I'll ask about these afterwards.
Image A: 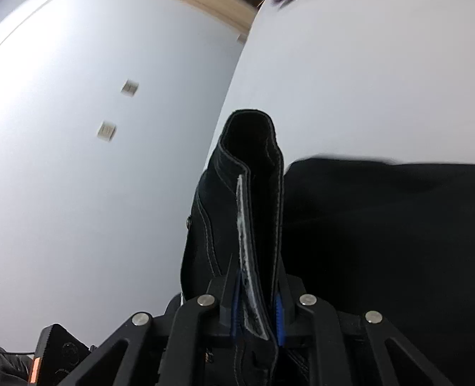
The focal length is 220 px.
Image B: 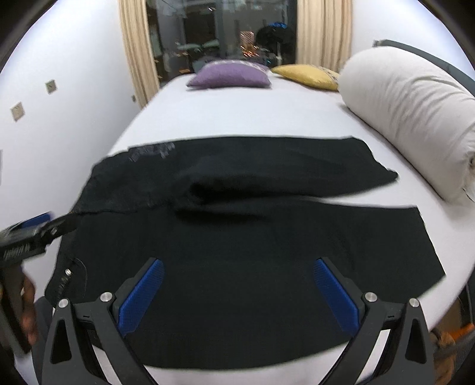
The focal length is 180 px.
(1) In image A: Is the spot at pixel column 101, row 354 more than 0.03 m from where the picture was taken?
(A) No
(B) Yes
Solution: B
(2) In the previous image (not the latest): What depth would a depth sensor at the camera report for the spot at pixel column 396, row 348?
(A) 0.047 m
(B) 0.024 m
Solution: A
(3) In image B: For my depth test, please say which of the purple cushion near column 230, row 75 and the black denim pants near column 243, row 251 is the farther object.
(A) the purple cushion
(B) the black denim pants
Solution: A
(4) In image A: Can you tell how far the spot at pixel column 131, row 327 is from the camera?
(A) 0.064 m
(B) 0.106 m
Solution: A
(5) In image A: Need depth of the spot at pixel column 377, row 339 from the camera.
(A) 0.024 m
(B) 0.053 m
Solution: B
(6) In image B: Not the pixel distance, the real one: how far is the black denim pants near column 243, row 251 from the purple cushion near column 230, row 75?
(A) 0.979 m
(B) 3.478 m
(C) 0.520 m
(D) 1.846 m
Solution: A
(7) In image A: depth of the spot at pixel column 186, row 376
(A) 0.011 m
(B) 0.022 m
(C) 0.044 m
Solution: C
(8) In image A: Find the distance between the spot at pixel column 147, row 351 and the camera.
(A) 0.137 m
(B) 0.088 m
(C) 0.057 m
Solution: C
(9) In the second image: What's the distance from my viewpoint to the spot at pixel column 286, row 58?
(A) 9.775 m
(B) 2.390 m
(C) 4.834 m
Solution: B
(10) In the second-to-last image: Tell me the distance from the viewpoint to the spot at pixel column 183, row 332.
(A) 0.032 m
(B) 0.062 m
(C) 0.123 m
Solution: B
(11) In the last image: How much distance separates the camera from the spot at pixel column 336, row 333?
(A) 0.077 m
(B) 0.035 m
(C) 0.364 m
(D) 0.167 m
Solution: D
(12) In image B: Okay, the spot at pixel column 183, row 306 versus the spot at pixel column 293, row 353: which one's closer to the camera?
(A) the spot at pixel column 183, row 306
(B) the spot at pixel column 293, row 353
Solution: B
